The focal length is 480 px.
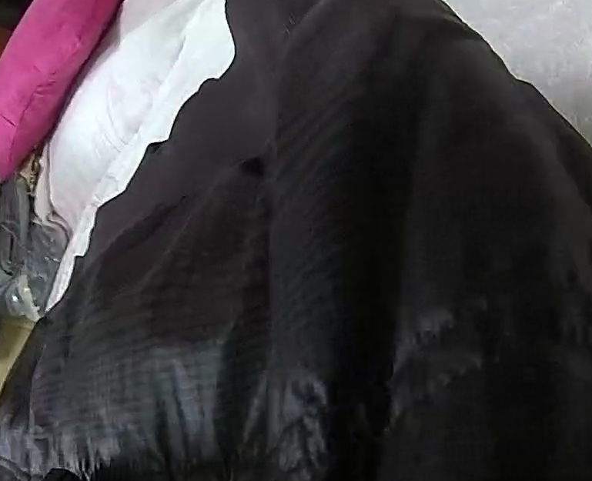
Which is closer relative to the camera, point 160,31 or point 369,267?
point 369,267

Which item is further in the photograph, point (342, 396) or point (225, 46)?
point (225, 46)

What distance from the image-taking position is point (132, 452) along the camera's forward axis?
0.09 m

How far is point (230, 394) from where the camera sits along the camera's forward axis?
0.09 m

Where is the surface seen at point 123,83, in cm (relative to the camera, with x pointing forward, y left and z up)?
(53.0, 20.4, 19.9)

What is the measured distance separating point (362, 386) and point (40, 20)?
2.250 feet

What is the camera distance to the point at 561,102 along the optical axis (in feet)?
0.37

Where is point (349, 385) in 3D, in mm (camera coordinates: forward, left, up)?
(74, -9, -23)

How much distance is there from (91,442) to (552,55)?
16.7cm

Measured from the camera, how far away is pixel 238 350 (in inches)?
3.57

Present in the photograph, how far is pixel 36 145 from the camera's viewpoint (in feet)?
2.34

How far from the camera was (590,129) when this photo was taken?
104 mm

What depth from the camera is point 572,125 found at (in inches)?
4.28

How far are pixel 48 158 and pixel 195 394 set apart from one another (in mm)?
758

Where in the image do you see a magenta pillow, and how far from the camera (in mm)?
(65,37), 483 mm

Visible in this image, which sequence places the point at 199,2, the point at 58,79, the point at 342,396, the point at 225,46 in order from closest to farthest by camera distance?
the point at 342,396 → the point at 225,46 → the point at 199,2 → the point at 58,79

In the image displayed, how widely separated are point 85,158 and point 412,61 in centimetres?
64.2

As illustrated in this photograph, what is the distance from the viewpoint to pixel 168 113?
16.29 inches
